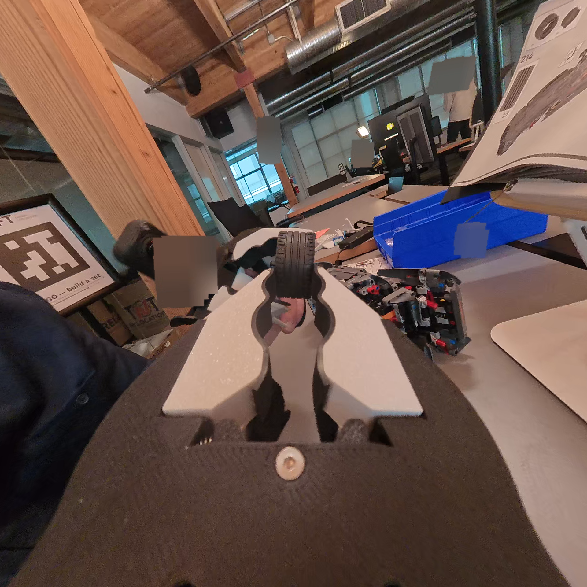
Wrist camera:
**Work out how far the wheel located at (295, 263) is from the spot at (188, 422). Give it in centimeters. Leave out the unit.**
9.8

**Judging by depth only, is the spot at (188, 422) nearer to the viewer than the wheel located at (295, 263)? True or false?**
true

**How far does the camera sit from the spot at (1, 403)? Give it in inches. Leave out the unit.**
9.5

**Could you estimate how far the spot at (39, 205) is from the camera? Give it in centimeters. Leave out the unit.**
67.4

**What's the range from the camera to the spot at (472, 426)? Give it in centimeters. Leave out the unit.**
6.0

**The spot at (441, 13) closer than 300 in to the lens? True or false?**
true

